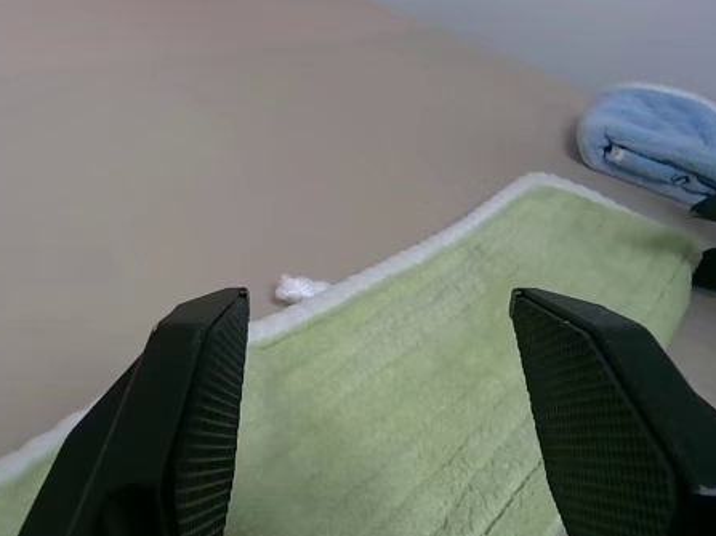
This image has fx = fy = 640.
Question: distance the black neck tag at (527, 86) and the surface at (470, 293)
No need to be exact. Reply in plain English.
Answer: I don't see the black neck tag anywhere in the frame.

Question: Pick the nearer of the small white loop tag at (300, 290) and the surface at (104, 429). Reply in plain English.
Answer: The surface at (104, 429).

